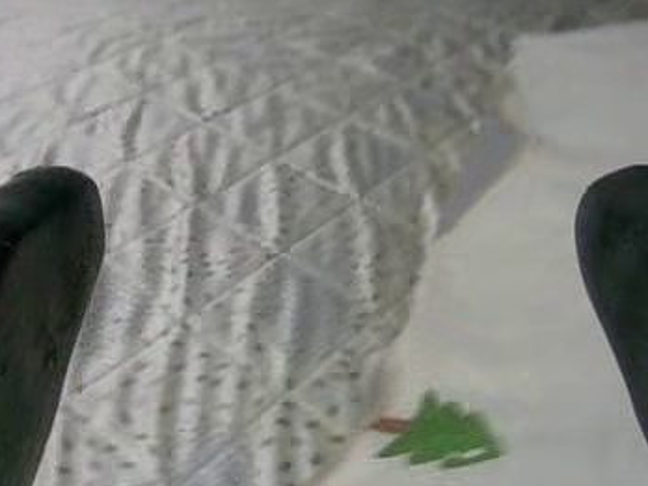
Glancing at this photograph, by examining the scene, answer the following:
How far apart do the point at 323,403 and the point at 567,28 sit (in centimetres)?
57.9

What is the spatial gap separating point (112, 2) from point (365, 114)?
0.403 meters

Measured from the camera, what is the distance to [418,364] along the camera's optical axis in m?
0.367

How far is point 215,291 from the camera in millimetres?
565

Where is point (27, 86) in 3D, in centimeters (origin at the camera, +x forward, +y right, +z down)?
(78.9, -31.5, -16.5)

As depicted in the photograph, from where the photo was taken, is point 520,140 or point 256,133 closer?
point 520,140

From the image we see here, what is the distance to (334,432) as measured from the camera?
0.476 m

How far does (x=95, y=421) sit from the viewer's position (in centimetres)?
48.2

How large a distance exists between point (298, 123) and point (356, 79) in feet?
0.332

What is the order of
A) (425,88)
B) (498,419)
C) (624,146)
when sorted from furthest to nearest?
(425,88)
(624,146)
(498,419)

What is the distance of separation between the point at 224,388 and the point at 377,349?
0.104 m

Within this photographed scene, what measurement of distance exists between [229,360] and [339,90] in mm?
359

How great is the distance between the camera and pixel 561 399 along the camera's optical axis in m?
0.319

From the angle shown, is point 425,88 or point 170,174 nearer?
point 170,174

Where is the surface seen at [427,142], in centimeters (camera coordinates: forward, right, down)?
(70.8, 9.5, -9.4)

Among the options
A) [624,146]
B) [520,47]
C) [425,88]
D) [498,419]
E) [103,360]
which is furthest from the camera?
[425,88]

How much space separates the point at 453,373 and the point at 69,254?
0.279 metres

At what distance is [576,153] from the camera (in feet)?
1.453

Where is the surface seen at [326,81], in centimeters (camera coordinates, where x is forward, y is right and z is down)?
(79.0, 0.3, -17.0)

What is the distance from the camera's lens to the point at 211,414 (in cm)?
48.7

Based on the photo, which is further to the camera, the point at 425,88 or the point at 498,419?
the point at 425,88

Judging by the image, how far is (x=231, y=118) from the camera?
73.9cm

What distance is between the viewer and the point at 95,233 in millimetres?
104
